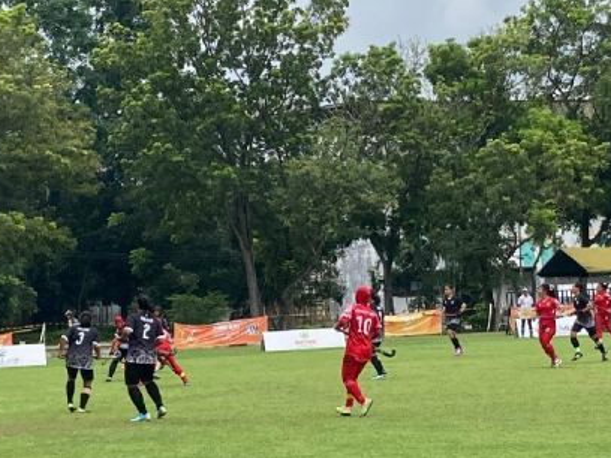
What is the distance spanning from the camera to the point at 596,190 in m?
52.9

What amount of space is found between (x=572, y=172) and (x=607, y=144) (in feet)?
12.2

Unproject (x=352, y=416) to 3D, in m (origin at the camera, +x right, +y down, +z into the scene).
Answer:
(0.65, 2.57, 16.53)

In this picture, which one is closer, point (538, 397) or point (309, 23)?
point (538, 397)

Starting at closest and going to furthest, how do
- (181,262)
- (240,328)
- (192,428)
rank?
(192,428) < (240,328) < (181,262)

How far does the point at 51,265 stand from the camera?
63.8 meters

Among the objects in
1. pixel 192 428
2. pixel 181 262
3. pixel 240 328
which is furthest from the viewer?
pixel 181 262

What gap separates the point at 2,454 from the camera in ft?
46.5

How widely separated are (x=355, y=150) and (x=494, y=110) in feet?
26.0

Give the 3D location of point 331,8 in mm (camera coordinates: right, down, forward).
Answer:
(1116, -9388, 51359)

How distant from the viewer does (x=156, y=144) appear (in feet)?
161

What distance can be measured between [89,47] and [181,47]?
1473cm

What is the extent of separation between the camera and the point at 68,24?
6344 centimetres

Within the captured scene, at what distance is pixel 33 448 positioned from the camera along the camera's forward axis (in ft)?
47.9

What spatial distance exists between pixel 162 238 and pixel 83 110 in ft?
29.5

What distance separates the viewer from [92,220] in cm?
6352

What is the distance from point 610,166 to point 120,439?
45342 mm

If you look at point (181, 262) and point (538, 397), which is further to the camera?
point (181, 262)

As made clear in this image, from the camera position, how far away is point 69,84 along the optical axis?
52.9 metres

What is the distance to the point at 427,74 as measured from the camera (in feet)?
179

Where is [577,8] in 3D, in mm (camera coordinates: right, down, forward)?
(12933, -10526, 56835)

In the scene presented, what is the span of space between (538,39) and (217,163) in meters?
18.1

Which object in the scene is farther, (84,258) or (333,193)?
(84,258)
